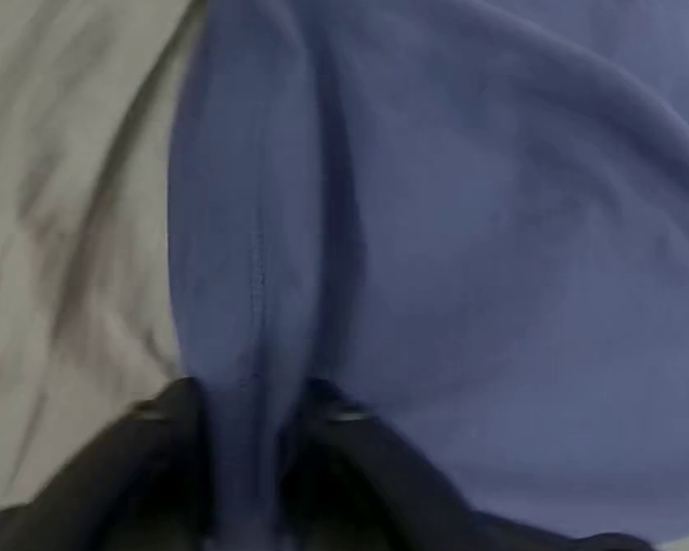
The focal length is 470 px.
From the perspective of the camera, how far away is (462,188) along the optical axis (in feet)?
0.482

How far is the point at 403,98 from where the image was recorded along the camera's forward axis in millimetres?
139

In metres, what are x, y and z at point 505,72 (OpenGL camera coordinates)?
(0.059, 0.067, -0.147)

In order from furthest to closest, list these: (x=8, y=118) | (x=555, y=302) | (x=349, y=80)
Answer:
(x=555, y=302) → (x=349, y=80) → (x=8, y=118)

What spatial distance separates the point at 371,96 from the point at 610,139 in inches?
3.89

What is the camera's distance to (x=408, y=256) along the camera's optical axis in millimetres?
141

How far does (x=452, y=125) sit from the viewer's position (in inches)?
5.74

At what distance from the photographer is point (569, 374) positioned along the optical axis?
0.506ft

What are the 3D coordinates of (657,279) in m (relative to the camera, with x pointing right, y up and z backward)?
(0.127, -0.007, -0.166)

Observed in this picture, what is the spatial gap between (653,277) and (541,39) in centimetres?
10.2

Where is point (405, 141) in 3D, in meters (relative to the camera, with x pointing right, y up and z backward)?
(0.019, 0.040, -0.140)

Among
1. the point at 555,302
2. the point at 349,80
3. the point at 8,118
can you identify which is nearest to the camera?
the point at 8,118

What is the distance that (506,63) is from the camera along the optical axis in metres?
0.147

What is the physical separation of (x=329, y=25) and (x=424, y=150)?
4.9 centimetres

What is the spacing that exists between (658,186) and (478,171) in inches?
3.49

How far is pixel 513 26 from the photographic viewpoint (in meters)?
0.144

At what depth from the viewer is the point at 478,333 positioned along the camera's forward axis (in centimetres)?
14.7

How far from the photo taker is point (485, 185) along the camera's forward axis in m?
0.150

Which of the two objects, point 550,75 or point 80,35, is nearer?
point 80,35

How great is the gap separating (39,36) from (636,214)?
0.723ft

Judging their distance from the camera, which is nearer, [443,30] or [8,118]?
[8,118]

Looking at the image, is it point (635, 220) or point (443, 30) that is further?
point (635, 220)

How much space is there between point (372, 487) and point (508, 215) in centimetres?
10.7
